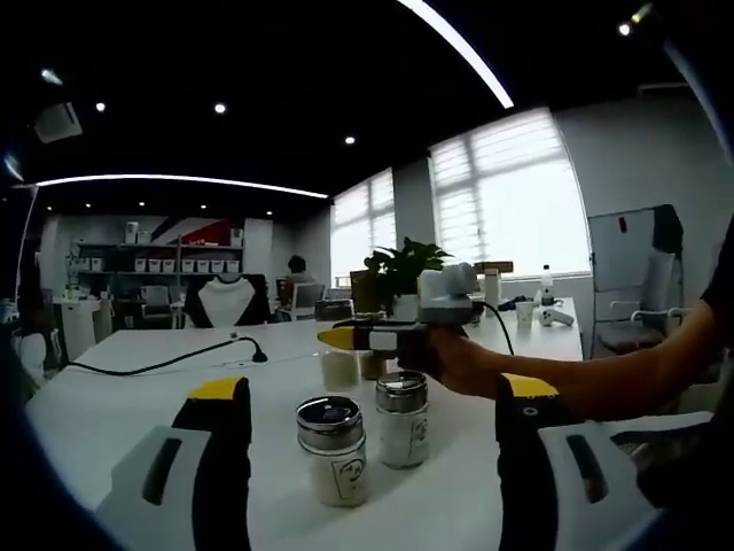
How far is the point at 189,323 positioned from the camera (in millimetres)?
903

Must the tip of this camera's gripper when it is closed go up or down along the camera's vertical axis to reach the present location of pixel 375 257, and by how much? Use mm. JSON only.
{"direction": "up", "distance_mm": 120}

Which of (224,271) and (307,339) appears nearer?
(307,339)

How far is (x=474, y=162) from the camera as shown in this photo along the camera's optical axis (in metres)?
2.377

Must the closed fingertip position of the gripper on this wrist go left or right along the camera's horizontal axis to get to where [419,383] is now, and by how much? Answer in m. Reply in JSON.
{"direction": "right", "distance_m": 0.039}

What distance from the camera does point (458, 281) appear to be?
25.4 centimetres

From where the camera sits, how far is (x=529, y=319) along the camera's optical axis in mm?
679

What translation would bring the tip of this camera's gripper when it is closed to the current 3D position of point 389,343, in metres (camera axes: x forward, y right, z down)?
(0.126, 0.018, 0.024)

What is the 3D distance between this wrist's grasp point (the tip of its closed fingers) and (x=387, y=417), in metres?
0.085

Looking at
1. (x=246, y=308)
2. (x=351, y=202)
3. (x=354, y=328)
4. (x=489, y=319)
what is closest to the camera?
(x=354, y=328)

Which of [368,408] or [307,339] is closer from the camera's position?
[368,408]

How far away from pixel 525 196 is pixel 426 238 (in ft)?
4.225

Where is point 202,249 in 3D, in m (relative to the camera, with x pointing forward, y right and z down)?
(3.939, -3.458, -0.482)

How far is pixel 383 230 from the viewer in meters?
3.489

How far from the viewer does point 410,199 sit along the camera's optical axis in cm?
304.8

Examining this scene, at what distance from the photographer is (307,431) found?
12.0 cm

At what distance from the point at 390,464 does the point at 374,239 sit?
139.11 inches

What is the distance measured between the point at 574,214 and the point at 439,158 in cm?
176.5

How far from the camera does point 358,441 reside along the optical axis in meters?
0.128

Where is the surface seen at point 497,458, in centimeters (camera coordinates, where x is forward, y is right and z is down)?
(15.3, 11.4, 17.2)

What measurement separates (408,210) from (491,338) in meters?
2.634

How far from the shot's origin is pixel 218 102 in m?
1.448

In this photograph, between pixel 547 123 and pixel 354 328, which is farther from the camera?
pixel 547 123

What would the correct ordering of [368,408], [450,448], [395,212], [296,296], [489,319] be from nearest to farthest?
[450,448] → [368,408] → [489,319] → [296,296] → [395,212]

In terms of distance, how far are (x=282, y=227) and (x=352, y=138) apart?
3.373 meters

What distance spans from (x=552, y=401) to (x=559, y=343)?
0.562 meters

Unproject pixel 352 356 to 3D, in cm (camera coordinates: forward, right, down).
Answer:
(29.5, -2.8, 10.5)
